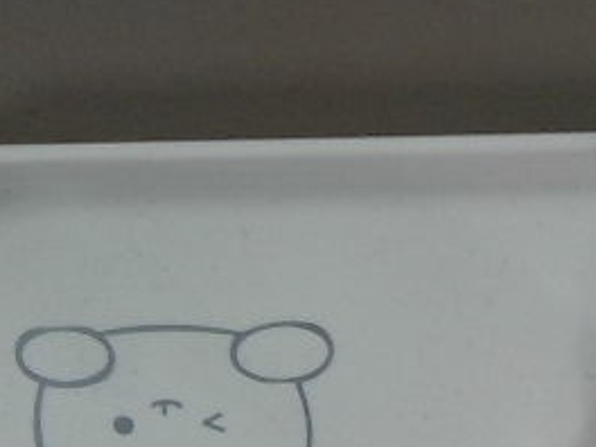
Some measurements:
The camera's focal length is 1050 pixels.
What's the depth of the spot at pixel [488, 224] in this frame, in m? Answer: about 0.19 meters
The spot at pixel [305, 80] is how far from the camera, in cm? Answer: about 19 centimeters
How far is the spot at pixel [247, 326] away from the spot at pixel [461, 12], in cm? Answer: about 7 centimeters
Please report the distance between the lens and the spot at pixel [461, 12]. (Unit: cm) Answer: about 19 centimeters
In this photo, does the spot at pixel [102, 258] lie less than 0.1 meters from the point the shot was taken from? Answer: nope
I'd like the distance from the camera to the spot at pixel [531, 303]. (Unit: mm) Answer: about 192 millimeters
